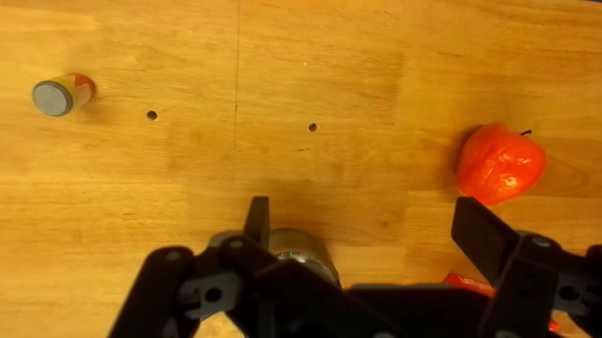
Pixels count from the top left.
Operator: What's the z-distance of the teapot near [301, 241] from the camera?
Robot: 37.9 centimetres
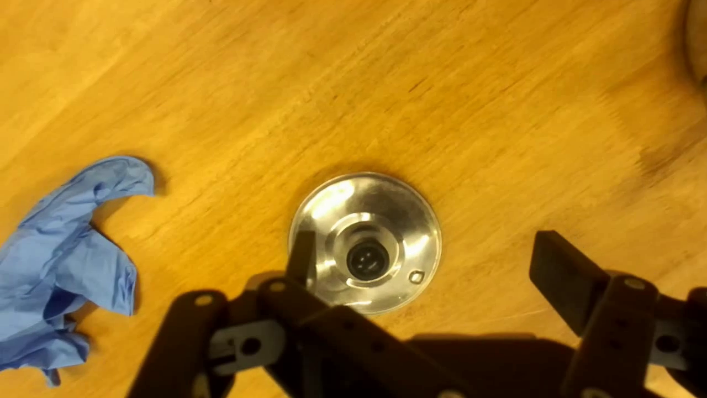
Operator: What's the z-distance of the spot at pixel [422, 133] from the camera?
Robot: 24.4 centimetres
